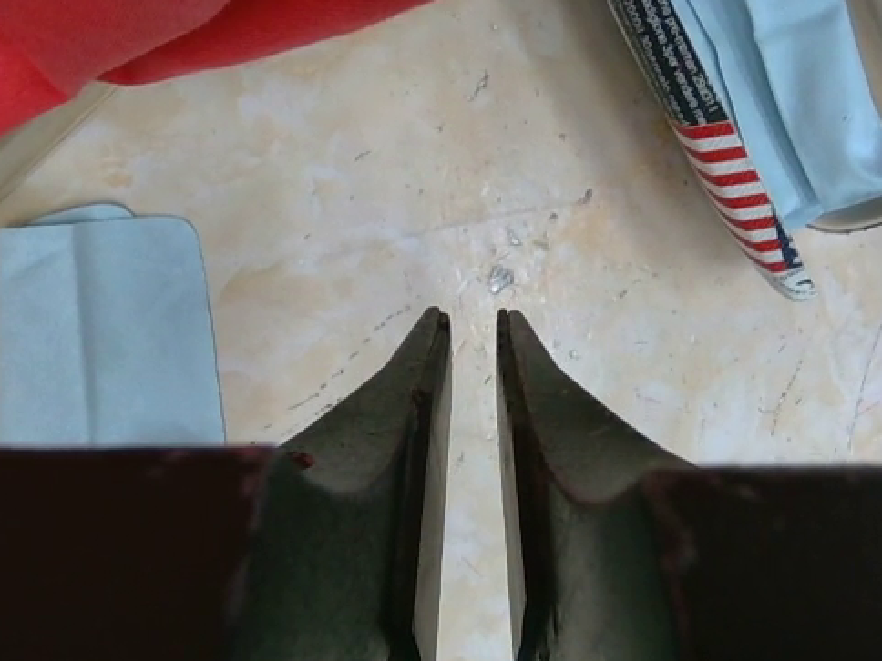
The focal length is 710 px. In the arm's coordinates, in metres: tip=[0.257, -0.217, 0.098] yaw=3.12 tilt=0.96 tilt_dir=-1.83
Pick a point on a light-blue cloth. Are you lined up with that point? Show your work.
Light-blue cloth: pixel (106, 363)
Where the gripper would land, going straight down: (395, 309)
Offset right in the picture ≈ -0.085 m
Offset up in the picture ≈ -0.014 m
Picture right, in the arm's axes = (cos(yaw), sin(yaw)) = (cos(3.12), sin(3.12)) = (-1.000, 0.022)
Picture up, in the arm's axes = (-sin(yaw), cos(yaw)) = (-0.022, -1.000)
Move = offset right × picture right + offset up × picture up = -0.085 × (-1.000, 0.022) + (-0.014) × (-0.022, -1.000) = (0.085, 0.012) m
Goal = tip + move = (0.257, -0.217) + (0.085, 0.012) = (0.342, -0.205) m
Length of the move = √(0.085² + 0.012²) = 0.086 m
Lined up (within 0.02 m)? 0.086 ≥ 0.02, so no
